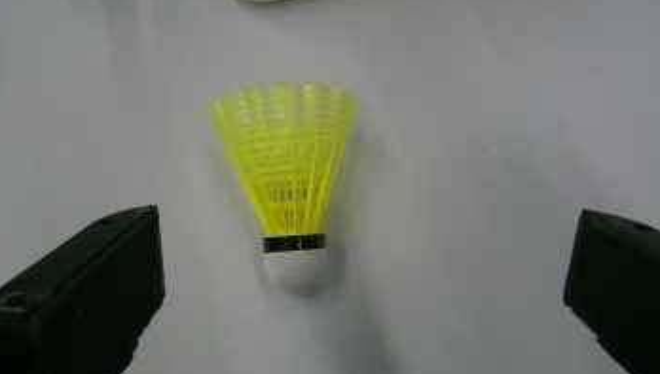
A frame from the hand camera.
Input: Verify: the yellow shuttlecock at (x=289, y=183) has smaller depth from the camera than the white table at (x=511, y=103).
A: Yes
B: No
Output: A
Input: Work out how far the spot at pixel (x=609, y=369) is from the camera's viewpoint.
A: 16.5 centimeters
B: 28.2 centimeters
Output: A
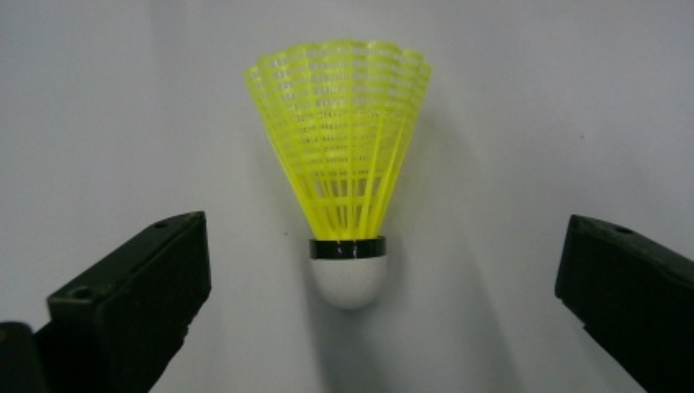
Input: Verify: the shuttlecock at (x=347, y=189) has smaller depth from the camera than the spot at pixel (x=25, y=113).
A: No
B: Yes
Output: B
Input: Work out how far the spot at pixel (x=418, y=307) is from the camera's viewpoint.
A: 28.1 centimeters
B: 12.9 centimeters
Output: B
